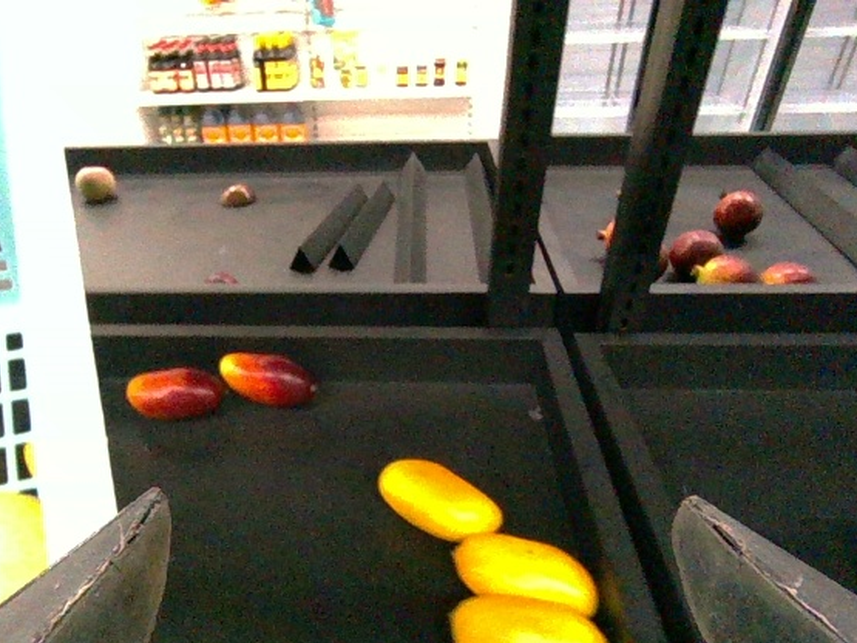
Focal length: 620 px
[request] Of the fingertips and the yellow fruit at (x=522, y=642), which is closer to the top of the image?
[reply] the fingertips
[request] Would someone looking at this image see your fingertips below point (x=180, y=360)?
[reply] yes
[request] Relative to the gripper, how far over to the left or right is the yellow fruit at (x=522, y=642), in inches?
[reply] 4.3 inches right
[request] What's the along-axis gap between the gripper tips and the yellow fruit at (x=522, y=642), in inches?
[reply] 9.2 inches
